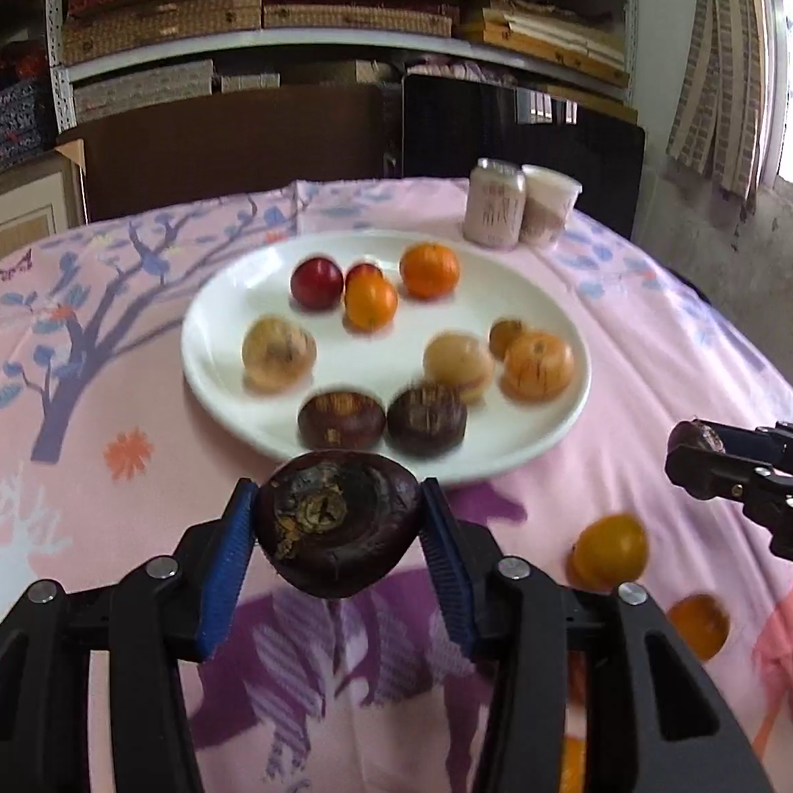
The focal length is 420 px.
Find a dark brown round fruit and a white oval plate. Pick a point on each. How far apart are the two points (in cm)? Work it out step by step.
Dark brown round fruit: at (338, 530), depth ~ 10.0 cm
White oval plate: at (221, 321), depth ~ 26.4 cm
Difference in the image plane ~ 11.0 cm
Depth difference = 26.4 - 10.0 = 16.4 cm
Total distance = sqrt(difference in the image plane**2 + depth difference**2) = sqrt(11.0**2 + 16.4**2) = 19.7 cm
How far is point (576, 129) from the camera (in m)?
0.96
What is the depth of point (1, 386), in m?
0.24
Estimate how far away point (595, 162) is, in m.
1.04
